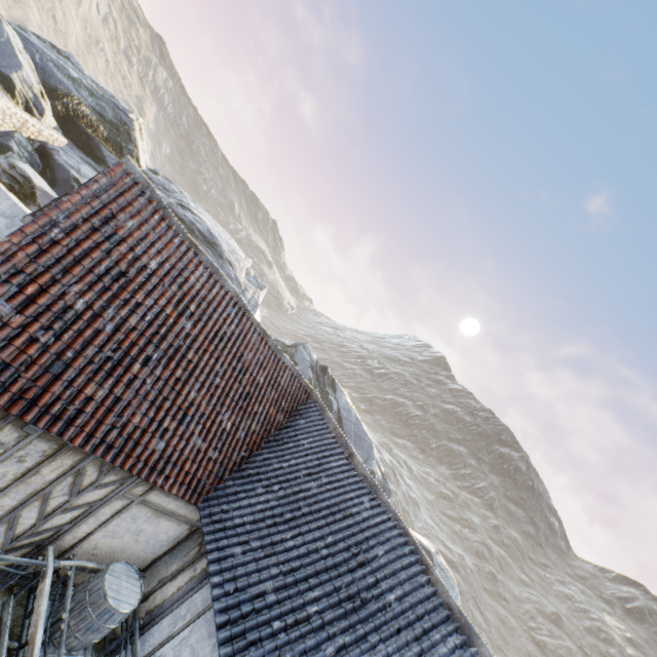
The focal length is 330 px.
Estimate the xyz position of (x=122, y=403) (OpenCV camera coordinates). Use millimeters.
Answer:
(-3520, 1290, 5617)

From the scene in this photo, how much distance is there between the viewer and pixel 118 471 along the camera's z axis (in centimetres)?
570

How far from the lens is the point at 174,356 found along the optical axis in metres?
6.52

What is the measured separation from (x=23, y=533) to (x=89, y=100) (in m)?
23.6

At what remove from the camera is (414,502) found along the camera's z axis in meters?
51.7

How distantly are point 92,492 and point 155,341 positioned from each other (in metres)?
2.76

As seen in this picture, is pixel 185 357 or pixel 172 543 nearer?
pixel 185 357

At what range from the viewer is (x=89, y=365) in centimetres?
518

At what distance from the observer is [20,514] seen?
5.27 metres

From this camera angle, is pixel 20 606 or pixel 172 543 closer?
pixel 20 606

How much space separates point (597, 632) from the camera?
189ft

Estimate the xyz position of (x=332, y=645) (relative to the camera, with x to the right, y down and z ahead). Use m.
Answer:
(0.06, 4.97, 5.16)

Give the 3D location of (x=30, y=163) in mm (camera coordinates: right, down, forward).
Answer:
(-13674, -7555, 15062)

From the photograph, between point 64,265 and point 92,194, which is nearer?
point 64,265

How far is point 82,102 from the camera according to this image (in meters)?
19.0

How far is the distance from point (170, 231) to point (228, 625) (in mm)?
7014

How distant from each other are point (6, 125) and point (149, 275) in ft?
47.1

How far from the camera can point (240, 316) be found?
8.30 metres

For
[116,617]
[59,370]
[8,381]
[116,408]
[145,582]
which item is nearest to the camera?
[8,381]

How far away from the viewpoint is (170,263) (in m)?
6.70

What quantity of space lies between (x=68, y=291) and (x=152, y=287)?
142cm

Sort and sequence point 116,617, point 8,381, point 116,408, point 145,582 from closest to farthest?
1. point 8,381
2. point 116,408
3. point 116,617
4. point 145,582

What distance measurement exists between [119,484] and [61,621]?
2.53 metres
